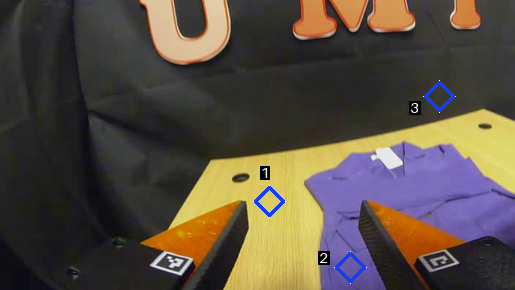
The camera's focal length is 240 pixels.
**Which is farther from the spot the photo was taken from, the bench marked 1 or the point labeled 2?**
The bench marked 1 is deeper.

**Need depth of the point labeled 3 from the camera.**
24.6 inches.

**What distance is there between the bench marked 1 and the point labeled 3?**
Straight line: 27.5 inches.

